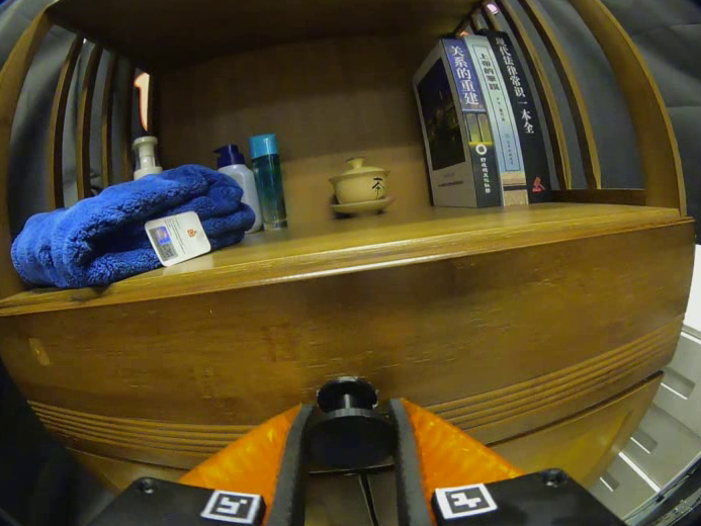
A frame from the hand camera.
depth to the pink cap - No pink cap in this image.
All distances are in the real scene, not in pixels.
d(pixel x=260, y=311, pixel x=208, y=244) - 0.115 m.
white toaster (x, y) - Can't see any white toaster.
